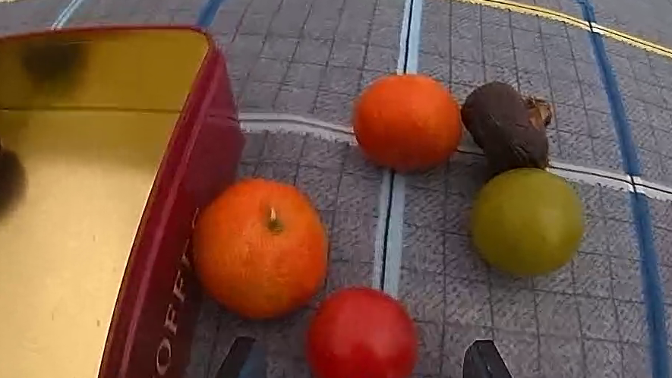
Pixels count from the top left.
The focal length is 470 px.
Work out which of the orange fruit at <261, 238> and the dark brown fruit at <506, 122> is closer to the camera.
(A) the dark brown fruit (B) the orange fruit
=> (B) the orange fruit
How broad is the orange fruit at <261, 238>?
(A) 15 centimetres (B) 8 centimetres (C) 4 centimetres (D) 30 centimetres
=> (C) 4 centimetres
Report the depth value at the red tomato at <362, 341>.
(A) 12 centimetres (B) 6 centimetres
=> (A) 12 centimetres
